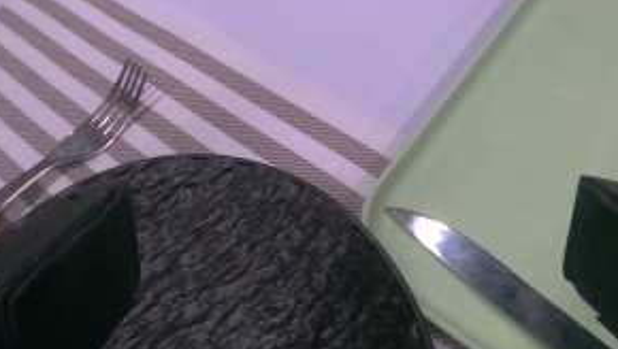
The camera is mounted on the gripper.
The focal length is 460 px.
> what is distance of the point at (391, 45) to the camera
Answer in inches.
About 9.9 inches.
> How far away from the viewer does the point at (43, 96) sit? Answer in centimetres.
About 26.8 centimetres.
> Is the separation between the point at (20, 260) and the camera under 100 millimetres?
Yes.
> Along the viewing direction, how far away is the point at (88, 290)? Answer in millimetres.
About 75 millimetres.
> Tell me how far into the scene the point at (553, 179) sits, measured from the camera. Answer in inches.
About 7.9 inches.
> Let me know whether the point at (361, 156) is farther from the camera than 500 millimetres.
No.
